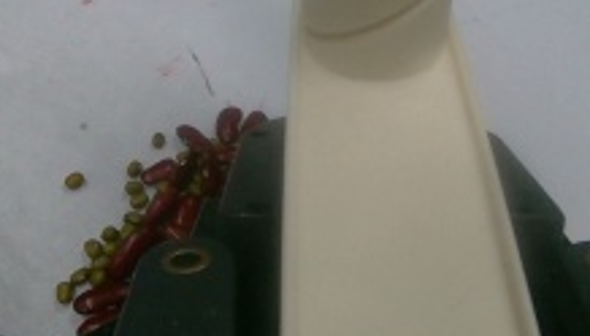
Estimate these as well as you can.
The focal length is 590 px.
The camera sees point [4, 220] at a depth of 16.5 cm.
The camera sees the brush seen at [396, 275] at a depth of 7.5 cm.
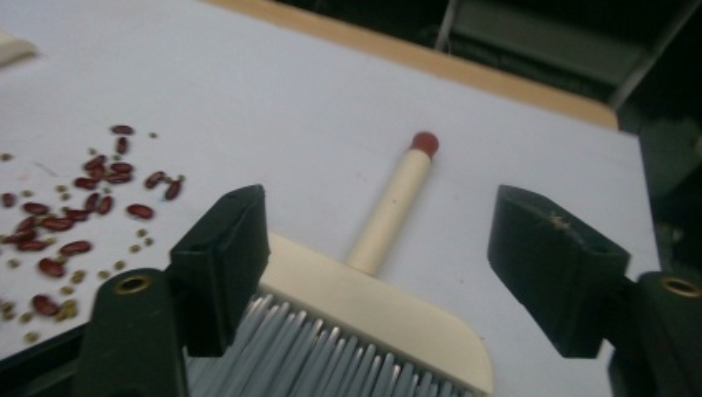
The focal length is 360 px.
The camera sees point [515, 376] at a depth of 19.1 cm.
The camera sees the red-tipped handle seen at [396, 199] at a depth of 25.7 cm.
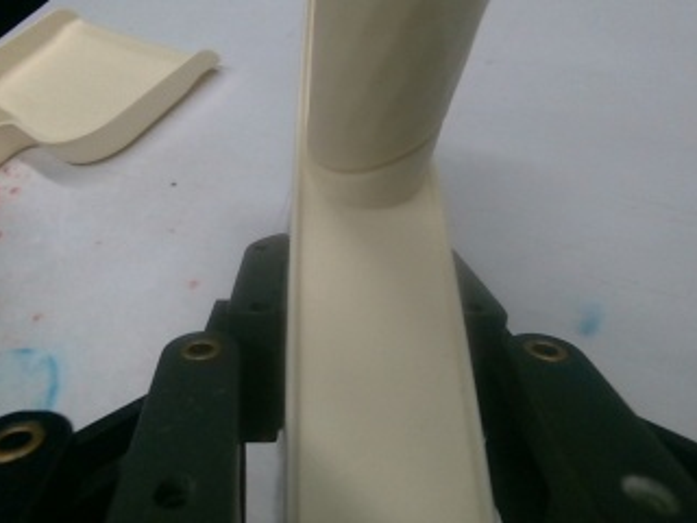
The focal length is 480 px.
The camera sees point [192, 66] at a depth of 25.2 cm.
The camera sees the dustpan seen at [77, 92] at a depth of 28.9 cm.
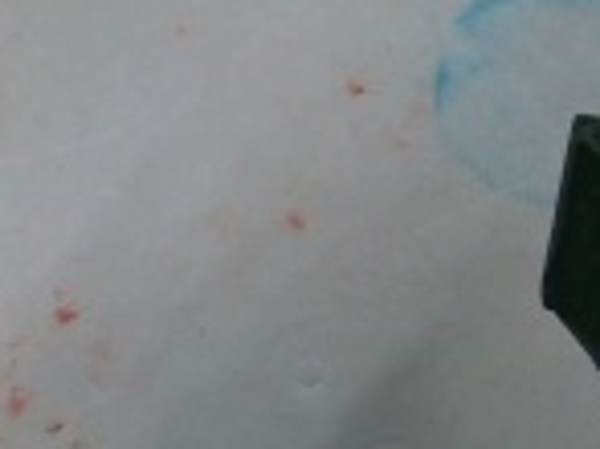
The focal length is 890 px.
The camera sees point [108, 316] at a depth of 15.8 cm.
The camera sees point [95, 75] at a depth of 18.4 cm.
